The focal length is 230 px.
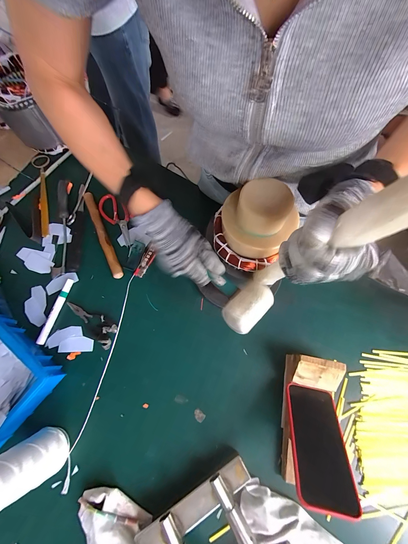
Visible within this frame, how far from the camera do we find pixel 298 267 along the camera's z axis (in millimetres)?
206

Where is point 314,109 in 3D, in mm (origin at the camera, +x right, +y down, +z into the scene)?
(87, -127, 179)

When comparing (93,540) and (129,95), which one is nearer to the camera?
(93,540)

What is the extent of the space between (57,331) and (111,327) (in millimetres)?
114

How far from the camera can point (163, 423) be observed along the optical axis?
1.386ft

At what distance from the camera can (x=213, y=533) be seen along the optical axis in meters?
0.373

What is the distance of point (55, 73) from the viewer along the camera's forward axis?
0.868ft

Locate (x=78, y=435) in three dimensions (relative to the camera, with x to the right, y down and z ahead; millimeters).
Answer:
(-229, 297, 415)

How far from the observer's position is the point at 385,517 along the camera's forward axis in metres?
0.378

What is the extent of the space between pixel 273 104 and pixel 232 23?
58 mm

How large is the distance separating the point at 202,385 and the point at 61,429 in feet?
0.869

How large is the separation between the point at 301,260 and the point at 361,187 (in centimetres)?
10.4

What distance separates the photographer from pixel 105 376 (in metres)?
0.447

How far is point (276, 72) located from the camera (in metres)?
0.171

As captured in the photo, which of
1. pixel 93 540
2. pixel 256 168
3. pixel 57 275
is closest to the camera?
pixel 256 168

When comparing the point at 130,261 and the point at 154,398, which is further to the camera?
the point at 130,261

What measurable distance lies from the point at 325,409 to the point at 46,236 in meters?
0.689

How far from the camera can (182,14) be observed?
6.45 inches

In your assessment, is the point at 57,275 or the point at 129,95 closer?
the point at 57,275

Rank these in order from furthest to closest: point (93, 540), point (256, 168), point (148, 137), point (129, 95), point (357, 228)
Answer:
1. point (148, 137)
2. point (129, 95)
3. point (93, 540)
4. point (256, 168)
5. point (357, 228)

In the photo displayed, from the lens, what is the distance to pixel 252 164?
29.8 centimetres

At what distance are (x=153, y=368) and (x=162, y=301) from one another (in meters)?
0.137

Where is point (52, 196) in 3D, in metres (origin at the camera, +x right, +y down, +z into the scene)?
(-0.387, -0.193, 0.582)
